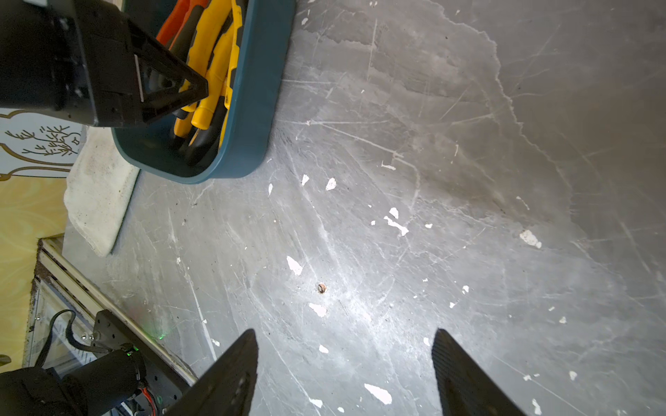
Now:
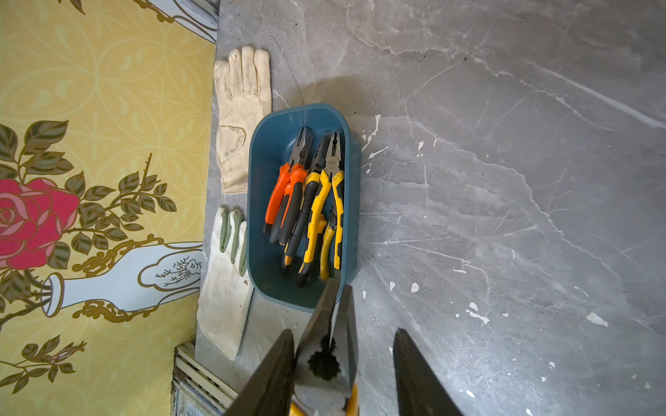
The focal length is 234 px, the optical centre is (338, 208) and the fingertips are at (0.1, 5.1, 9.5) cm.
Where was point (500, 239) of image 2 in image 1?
[445, 128]
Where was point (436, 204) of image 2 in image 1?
[379, 74]
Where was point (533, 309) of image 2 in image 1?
[462, 221]
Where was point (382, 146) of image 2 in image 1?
out of view
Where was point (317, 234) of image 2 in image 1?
[218, 97]
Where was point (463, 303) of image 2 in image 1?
[383, 208]
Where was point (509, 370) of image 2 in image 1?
[416, 292]
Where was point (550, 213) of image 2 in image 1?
[514, 97]
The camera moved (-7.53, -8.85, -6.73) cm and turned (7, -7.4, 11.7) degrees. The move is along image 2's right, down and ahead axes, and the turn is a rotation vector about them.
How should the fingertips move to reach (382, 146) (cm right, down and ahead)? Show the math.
In image 1: out of view, so can't triangulate
Depth ≈ 31.4 cm
Right of the camera ≈ 5.9 cm
Down from the camera ≈ -7.8 cm
Offset = (right, down, depth) - fingertips = (5.9, -7.8, 31.4) - (0.1, 5.1, 9.5) = (5.8, -12.9, 21.9) cm
Between the fingers? no
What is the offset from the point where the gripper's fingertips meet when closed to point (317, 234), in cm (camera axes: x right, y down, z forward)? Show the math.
In image 1: (218, 97)
Lens distortion: small, but non-square pixels can throw off triangulation
Depth ≈ 32.1 cm
Right of the camera ≈ -3.0 cm
Down from the camera ≈ 3.3 cm
Offset = (right, down, depth) - fingertips = (-3.0, 3.3, 32.1) - (0.1, 5.1, 9.5) = (-3.1, -1.8, 22.6) cm
Between the fingers? no
